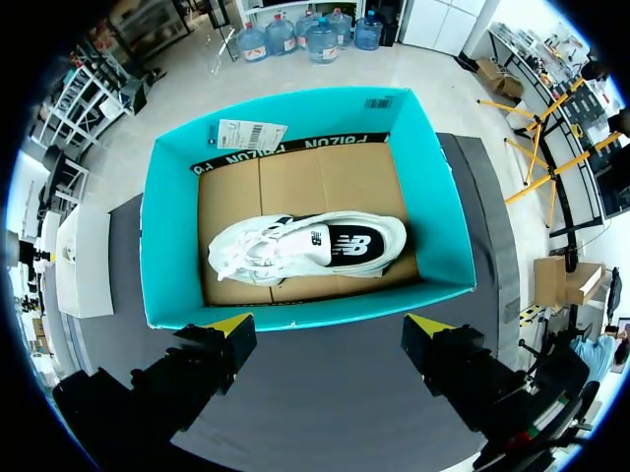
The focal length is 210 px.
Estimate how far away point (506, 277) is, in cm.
33.7
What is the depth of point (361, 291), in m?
0.328
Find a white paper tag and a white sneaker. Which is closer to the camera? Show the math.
White paper tag: at (252, 133), depth ≈ 28.2 cm
White sneaker: at (310, 246), depth ≈ 24.8 cm
Compare the depths: 24.8 < 28.2
Closer to the camera: white sneaker
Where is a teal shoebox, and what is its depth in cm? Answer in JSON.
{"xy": [295, 111], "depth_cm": 25.6}
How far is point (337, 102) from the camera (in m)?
0.248
